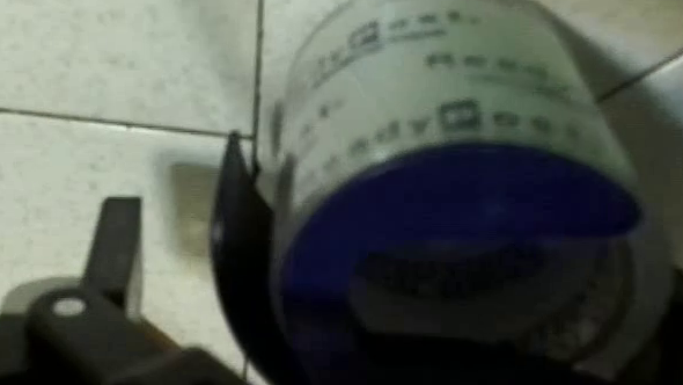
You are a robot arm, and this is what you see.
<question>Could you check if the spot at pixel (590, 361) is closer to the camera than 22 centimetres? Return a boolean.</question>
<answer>True</answer>
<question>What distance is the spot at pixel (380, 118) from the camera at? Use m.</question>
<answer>Approx. 0.119 metres.</answer>
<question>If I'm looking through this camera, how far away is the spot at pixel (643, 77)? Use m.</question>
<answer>Approx. 0.156 metres.</answer>
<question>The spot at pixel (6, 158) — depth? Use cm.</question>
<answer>Approx. 17.4 centimetres.</answer>
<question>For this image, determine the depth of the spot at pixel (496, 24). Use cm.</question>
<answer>Approx. 13.3 centimetres.</answer>
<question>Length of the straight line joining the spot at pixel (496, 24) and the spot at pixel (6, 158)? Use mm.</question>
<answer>Approx. 105 millimetres.</answer>
